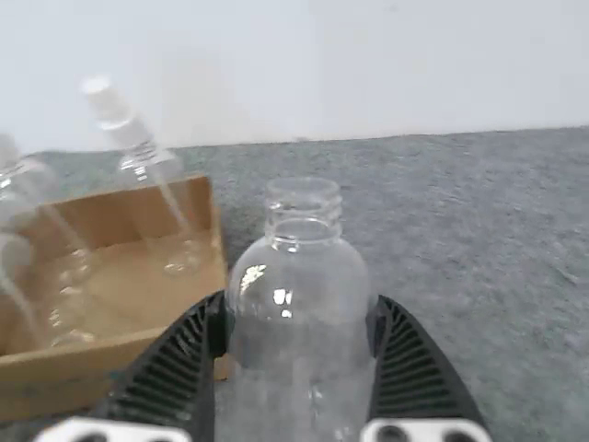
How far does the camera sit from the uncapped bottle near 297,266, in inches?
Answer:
4.5 inches from the camera.
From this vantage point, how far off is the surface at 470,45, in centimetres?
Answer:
41.6 centimetres or so.
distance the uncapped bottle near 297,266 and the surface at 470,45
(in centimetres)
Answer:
Around 39.2 centimetres.
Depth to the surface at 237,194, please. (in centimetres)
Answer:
About 40.8 centimetres.
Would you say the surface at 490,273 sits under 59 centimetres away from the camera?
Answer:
Yes.
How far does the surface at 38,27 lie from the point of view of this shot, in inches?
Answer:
The depth is 16.5 inches.
